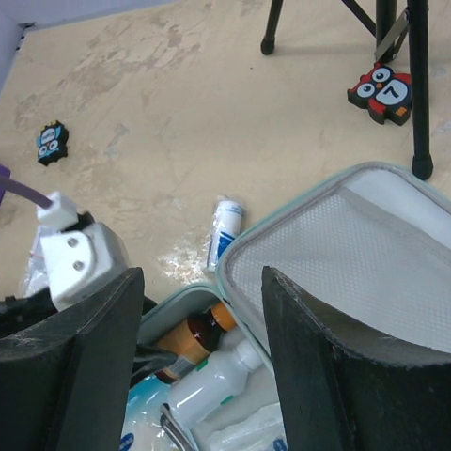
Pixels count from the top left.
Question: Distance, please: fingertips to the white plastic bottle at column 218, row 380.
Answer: 8.8 in

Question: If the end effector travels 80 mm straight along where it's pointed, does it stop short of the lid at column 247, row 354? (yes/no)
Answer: no

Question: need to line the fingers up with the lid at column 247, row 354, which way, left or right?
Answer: right

